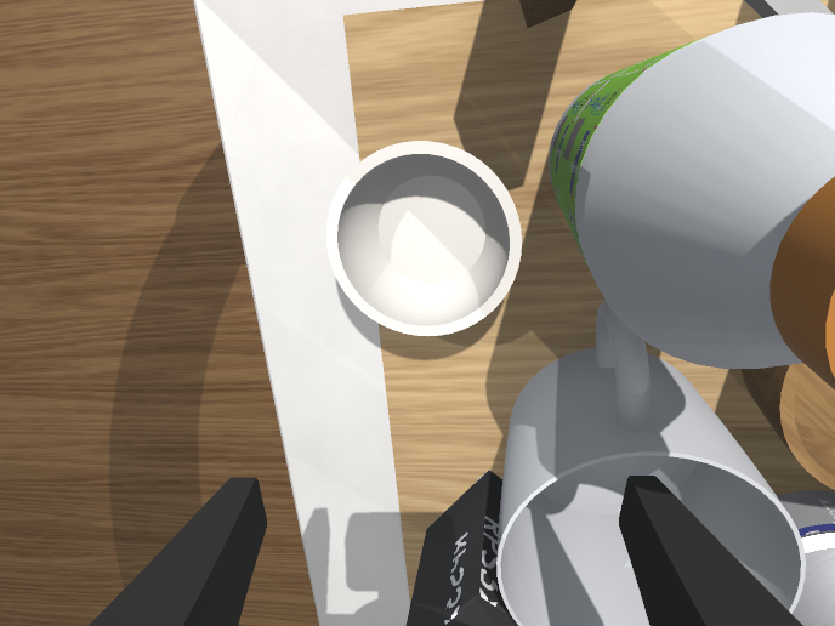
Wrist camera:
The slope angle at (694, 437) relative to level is 89 deg.
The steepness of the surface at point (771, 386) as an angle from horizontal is 89 deg.
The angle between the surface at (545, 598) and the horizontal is 89 deg.
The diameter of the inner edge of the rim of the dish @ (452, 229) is 65 mm.
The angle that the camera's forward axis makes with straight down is 22 deg.
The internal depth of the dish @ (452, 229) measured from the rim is 25 mm.
